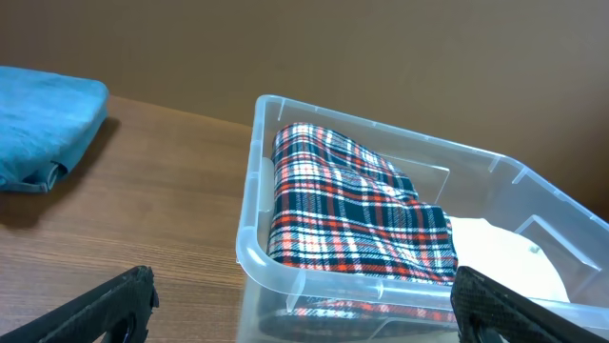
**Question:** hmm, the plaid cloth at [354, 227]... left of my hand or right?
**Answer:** right

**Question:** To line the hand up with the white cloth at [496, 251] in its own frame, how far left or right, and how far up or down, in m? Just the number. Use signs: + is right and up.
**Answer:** [+0.22, -0.16]

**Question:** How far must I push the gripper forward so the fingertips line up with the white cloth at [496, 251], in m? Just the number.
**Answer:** 0.20

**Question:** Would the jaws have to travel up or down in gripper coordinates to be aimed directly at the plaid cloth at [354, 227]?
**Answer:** down

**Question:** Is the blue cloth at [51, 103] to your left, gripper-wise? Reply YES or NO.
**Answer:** YES

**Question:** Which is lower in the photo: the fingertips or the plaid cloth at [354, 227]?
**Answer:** the fingertips

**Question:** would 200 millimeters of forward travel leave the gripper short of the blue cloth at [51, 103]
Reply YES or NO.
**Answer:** YES

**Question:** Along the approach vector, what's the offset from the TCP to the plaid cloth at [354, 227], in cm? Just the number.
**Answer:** 13

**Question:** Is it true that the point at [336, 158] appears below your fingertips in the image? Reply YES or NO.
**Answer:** NO

